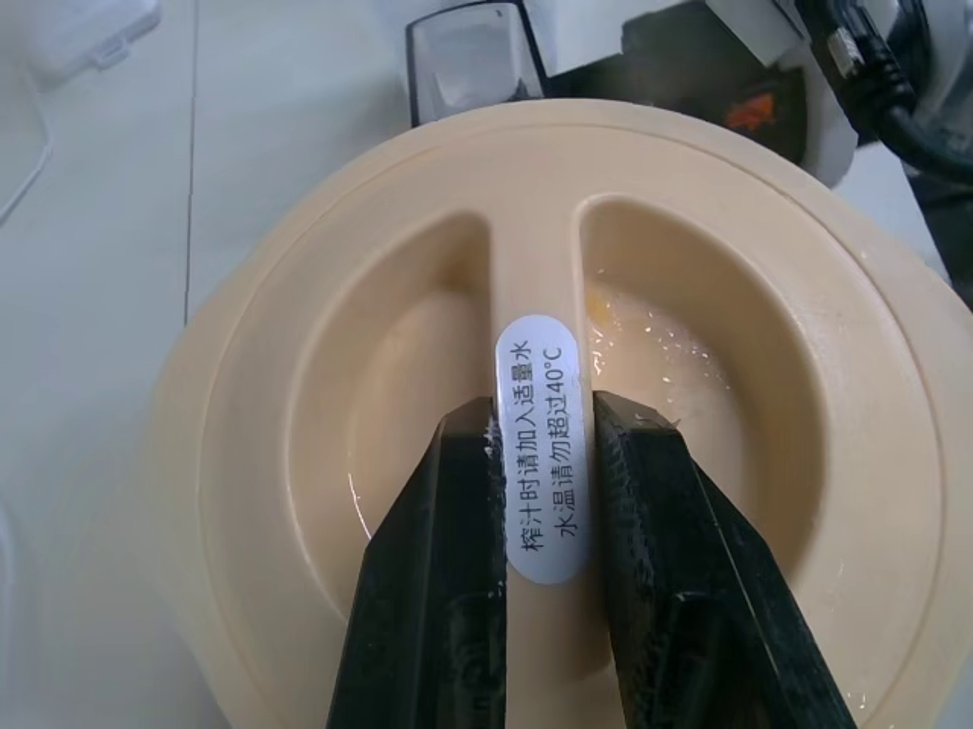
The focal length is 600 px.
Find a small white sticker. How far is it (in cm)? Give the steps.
Pixel: (538, 368)
Edge pixels: (535, 314), (551, 583)
Size in pixels = √((551 - 535)² + (583 - 314)²) = 269 px
True size ≈ 4.1 cm
Depth = focal length · true size / size in pixels = 600 · 4.1 / 269 = 9.1 cm
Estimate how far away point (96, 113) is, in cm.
35.5
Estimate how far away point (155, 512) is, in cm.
9.9
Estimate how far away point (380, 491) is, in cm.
11.2
